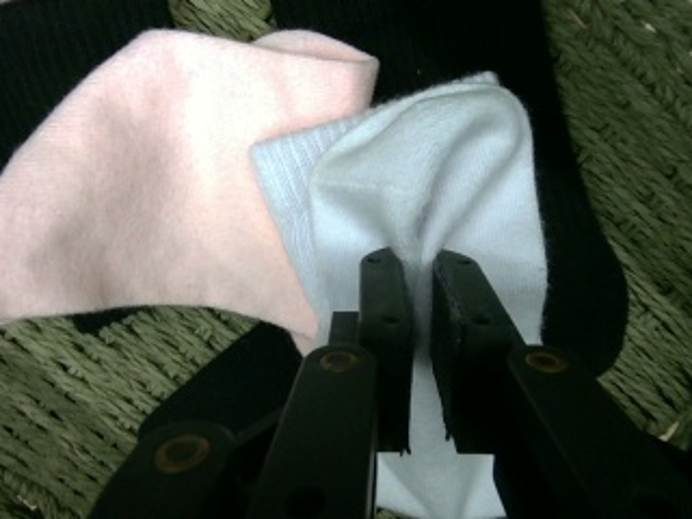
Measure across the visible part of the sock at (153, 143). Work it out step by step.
Real size: about 7.7 cm
Edge pixels: (144, 304), (161, 30)
Size in the image = sqrt((161 - 144)^2 + (304 - 30)^2) = 275 px
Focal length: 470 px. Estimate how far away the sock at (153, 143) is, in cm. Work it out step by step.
Depth = focal length * real size / size in the image = 470 * 7.7 / 275 = 13.2 cm
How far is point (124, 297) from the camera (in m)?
0.136
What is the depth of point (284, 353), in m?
0.157
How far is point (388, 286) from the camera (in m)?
0.090
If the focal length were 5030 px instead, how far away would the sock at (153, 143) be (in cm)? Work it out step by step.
Depth = focal length * real size / size in the image = 5030 * 7.7 / 275 = 140.8 cm
